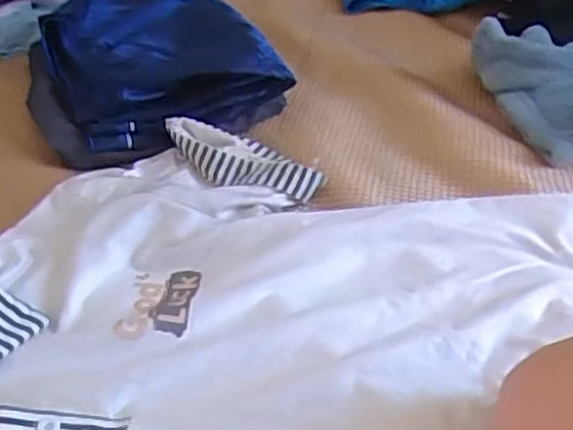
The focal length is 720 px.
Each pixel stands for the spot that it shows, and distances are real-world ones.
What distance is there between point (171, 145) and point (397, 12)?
0.39 meters

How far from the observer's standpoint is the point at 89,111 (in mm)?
700

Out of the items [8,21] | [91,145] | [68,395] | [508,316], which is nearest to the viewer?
[68,395]

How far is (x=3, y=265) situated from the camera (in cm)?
57.3

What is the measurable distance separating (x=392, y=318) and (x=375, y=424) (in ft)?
0.31

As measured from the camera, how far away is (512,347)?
1.765 ft

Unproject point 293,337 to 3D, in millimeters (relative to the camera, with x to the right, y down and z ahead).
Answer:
(5, 89, 532)

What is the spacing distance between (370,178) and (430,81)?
0.19m

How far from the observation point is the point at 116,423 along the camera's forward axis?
48.1cm

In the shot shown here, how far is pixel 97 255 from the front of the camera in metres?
0.57

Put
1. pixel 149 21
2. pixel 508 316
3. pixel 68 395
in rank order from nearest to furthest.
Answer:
pixel 68 395 → pixel 508 316 → pixel 149 21

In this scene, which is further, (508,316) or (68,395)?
(508,316)

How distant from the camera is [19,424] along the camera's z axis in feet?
1.54

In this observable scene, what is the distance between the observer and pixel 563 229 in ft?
2.05

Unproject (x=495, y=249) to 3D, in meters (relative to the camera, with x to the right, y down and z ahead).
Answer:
(0.167, 0.028, 0.602)

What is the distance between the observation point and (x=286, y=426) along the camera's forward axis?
1.568ft

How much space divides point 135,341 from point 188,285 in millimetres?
69

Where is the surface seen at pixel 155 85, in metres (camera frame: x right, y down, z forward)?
(-0.130, -0.129, 0.708)

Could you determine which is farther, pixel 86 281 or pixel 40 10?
pixel 40 10

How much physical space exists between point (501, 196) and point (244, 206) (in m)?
0.22

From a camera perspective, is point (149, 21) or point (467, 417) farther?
point (149, 21)

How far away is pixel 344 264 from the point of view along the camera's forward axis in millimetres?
584

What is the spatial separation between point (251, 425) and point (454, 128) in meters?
0.39
